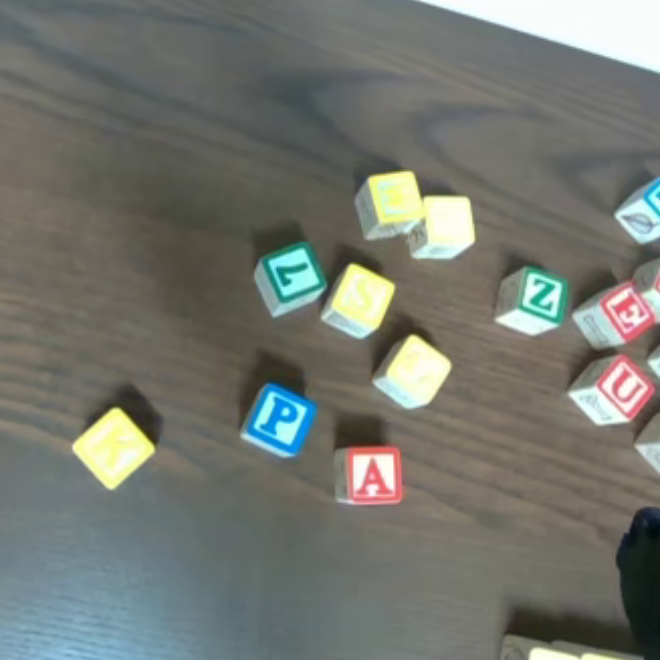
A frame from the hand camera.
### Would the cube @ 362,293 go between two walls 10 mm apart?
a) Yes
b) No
b)

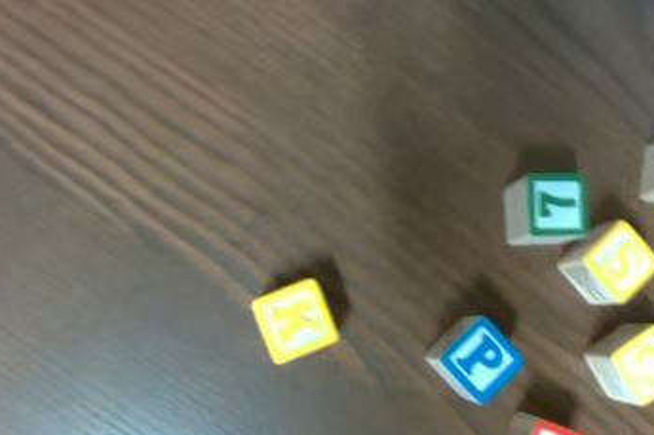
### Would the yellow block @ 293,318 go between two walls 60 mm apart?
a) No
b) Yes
b)

